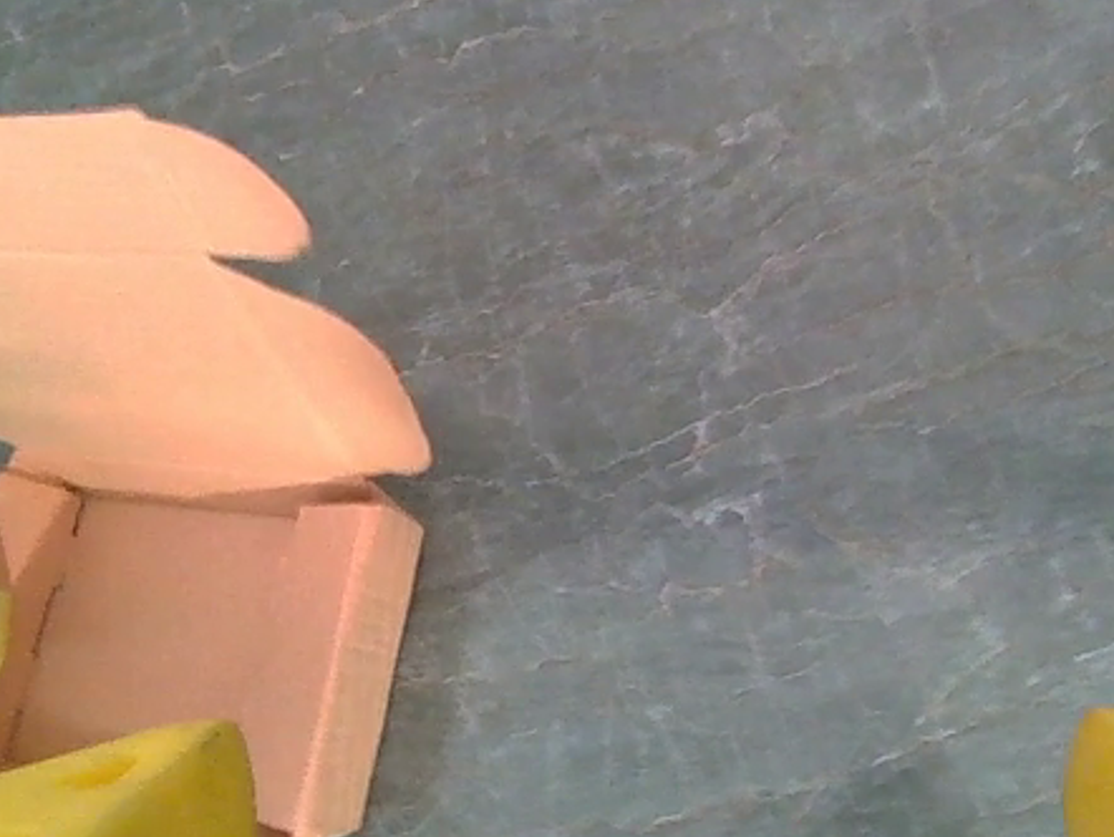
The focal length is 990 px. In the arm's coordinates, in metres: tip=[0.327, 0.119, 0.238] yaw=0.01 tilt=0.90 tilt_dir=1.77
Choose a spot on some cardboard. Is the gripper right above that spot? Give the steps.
Cardboard: pixel (190, 535)
Spot straight below the gripper: (829, 806)
Offset right in the image: about -0.223 m
Offset up in the image: about 0.092 m
Image right, in the arm's axes = (cos(yaw), sin(yaw)) = (cos(0.01), sin(0.01)) = (1.000, 0.010)
Image up, in the arm's axes = (-sin(yaw), cos(yaw)) = (-0.010, 1.000)
Move = offset right * image right + offset up * image up = -0.223 * (1.000, 0.010) + 0.092 * (-0.010, 1.000) = (-0.224, 0.090) m
Target = tip + move = (0.327, 0.119) + (-0.224, 0.090) = (0.103, 0.209) m
Length of the move = sqrt((-0.224)^2 + 0.090^2) = 0.241 m
Lined up (within 0.02 m)? 0.241 >= 0.02, so no
